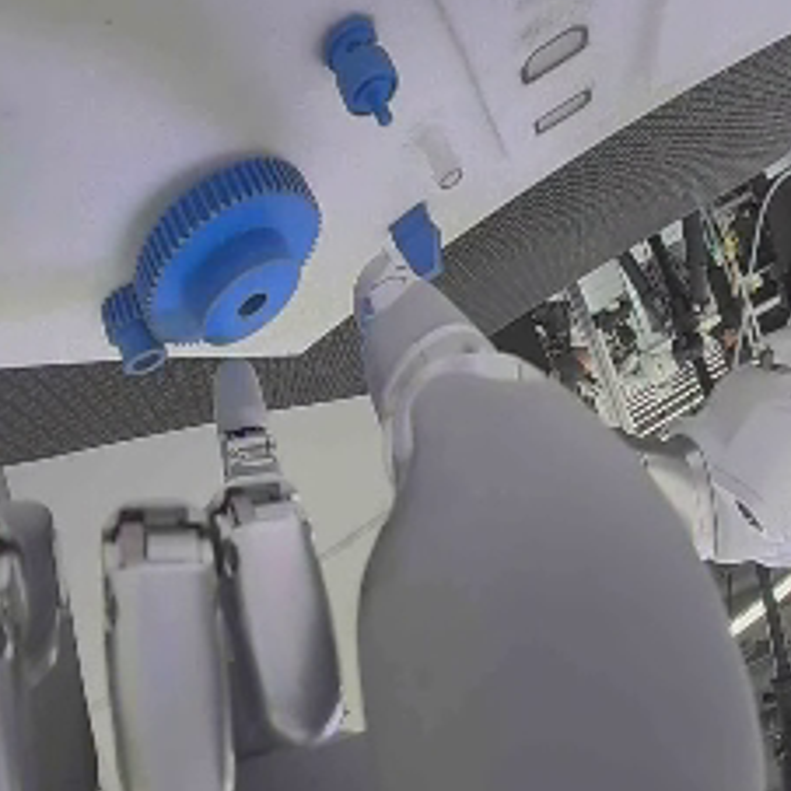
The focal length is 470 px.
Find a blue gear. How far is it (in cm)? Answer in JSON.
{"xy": [225, 260], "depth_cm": 13.2}
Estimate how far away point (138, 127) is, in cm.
9.4
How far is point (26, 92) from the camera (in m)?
0.069
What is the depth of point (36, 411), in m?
0.196
